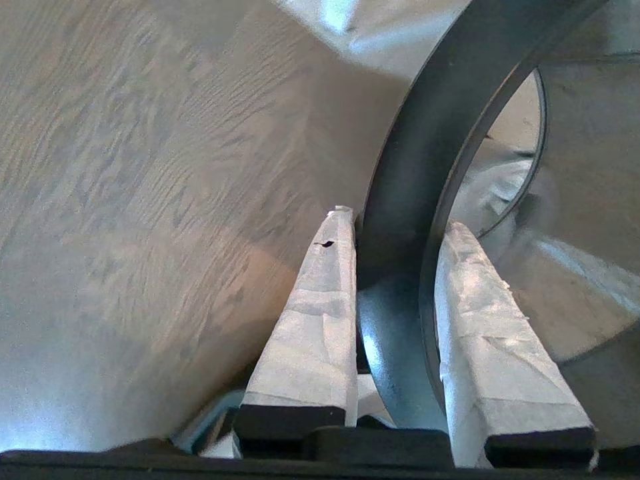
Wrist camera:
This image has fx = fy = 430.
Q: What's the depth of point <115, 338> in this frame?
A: around 84.5 cm
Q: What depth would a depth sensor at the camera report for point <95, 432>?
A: around 90.5 cm
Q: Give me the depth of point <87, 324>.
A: around 83.7 cm
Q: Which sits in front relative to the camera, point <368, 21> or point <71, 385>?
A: point <368, 21>
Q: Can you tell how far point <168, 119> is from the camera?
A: around 74.3 cm
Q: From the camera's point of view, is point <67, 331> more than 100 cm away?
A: no
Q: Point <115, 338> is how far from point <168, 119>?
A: around 42.4 cm
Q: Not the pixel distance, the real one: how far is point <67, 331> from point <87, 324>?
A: around 4.2 cm
